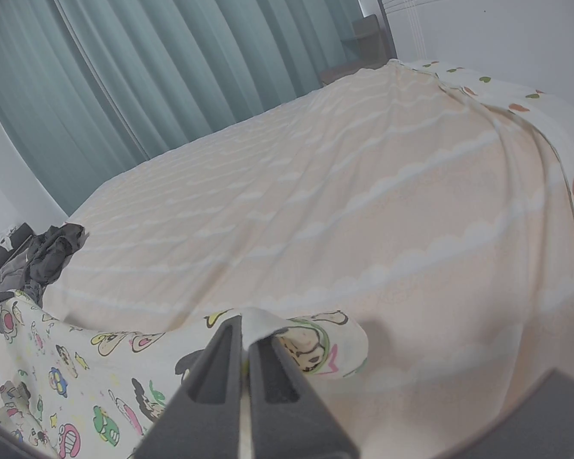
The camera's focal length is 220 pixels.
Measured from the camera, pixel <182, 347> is 9.5 cm away.
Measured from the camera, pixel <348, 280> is 19.2 cm away.
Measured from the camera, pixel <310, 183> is 31.2 cm away.
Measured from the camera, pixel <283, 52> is 103.8 cm away.
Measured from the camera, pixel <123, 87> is 103.2 cm away.
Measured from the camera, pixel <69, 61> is 79.2 cm away.
